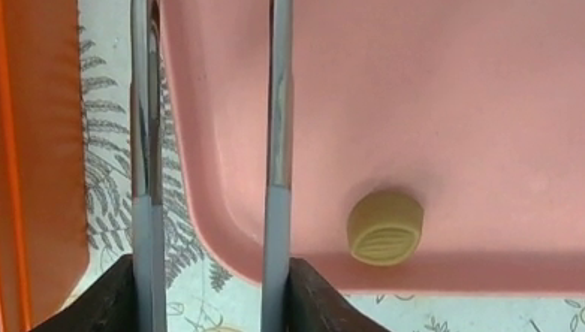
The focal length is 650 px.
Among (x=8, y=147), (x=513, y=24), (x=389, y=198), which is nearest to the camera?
(x=8, y=147)

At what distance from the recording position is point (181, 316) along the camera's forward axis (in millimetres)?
251

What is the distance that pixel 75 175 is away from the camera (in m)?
0.220

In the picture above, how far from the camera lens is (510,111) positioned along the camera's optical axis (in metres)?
0.203

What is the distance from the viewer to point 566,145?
0.673 ft

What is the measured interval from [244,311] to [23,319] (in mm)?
85

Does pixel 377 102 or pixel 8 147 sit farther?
pixel 377 102

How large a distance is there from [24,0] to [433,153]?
129 mm

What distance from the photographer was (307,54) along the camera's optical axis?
0.201 m

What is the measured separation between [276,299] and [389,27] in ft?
0.335

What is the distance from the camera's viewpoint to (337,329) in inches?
3.81

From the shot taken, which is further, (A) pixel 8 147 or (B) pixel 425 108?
(B) pixel 425 108

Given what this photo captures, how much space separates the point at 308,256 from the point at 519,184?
72mm

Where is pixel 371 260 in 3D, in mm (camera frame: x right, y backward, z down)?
(25, -214, 31)

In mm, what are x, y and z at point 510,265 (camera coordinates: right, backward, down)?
(71, -222, 33)

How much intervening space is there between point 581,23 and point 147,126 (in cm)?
12.7

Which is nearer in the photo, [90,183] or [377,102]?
[377,102]

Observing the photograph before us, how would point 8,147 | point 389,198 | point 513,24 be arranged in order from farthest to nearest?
point 389,198
point 513,24
point 8,147

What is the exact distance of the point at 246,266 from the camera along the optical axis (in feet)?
0.739

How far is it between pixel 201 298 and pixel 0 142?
10.7 centimetres

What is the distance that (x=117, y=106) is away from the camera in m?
0.218

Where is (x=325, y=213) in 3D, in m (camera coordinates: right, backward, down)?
(0.010, -0.223, 0.016)

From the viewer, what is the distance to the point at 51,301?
214 mm
